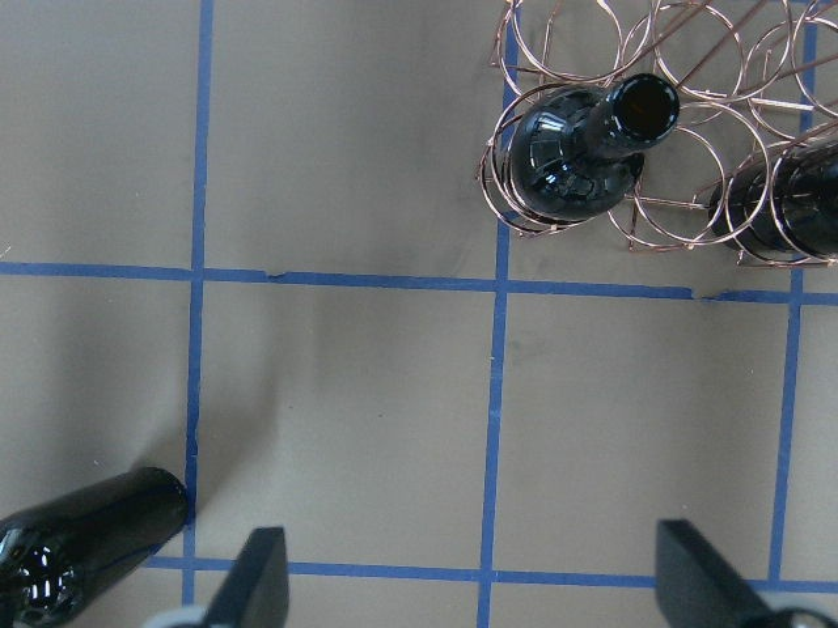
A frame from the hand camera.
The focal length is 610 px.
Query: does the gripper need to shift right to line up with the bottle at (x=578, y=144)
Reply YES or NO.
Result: YES
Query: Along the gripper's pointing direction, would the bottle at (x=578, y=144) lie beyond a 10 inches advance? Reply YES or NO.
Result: NO
